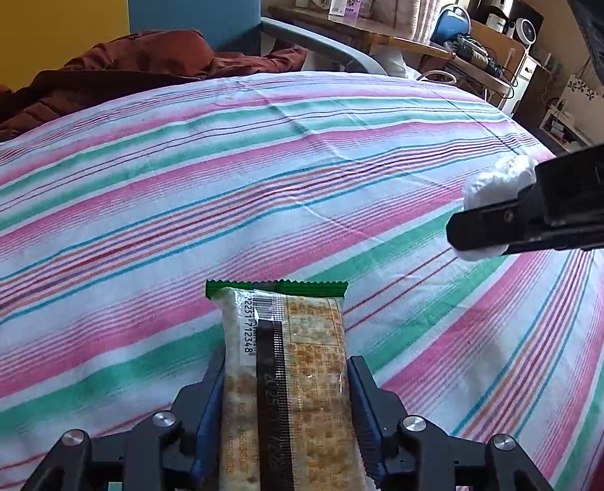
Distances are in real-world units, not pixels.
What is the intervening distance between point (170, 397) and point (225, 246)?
82 millimetres

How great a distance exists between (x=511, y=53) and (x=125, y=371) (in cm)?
226.8

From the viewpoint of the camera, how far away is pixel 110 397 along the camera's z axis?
9.7cm

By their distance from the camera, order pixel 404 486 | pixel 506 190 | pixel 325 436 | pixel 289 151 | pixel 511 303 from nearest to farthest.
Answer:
pixel 404 486
pixel 325 436
pixel 506 190
pixel 511 303
pixel 289 151

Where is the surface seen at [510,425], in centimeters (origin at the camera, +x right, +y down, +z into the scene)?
(10.9, 8.7, 11.3)

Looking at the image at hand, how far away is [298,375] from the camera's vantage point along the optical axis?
0.100 m

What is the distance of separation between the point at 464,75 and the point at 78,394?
187.7 cm

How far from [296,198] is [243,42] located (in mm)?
810

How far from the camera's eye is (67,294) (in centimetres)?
12.2

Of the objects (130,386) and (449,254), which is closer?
(130,386)

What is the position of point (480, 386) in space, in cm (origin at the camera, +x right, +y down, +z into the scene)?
(9.1, 6.8, 12.8)

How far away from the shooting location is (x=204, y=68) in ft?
1.338

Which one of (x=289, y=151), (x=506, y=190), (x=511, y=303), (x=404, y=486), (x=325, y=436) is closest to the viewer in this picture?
(x=404, y=486)

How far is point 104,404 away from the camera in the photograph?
94 millimetres

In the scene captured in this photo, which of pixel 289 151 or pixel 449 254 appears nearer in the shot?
pixel 449 254

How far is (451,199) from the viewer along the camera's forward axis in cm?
23.8

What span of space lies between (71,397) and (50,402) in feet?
0.037

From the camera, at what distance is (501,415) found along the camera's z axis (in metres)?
0.117

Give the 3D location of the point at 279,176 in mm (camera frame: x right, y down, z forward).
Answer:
(-15, -47, 210)

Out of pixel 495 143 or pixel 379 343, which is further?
pixel 495 143

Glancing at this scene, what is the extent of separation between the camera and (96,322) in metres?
0.117

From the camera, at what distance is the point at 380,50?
90.3 cm

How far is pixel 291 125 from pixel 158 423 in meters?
0.252
